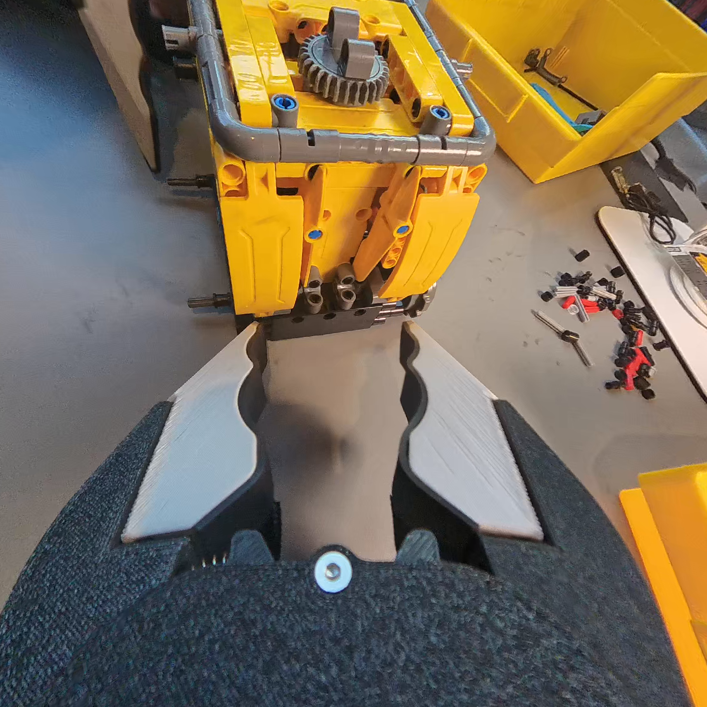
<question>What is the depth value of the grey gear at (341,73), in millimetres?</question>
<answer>The grey gear at (341,73) sits about 97 mm away.</answer>
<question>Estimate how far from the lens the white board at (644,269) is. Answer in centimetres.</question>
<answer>Estimated at 33.0 cm.</answer>
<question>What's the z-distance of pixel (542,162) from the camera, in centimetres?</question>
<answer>Somewhere near 31.6 cm.</answer>
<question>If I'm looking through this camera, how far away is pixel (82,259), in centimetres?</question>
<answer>About 15.6 cm from the camera.</answer>
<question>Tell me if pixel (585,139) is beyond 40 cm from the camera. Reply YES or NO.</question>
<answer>NO</answer>
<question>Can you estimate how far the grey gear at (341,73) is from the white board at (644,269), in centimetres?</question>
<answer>approx 36.2 cm</answer>
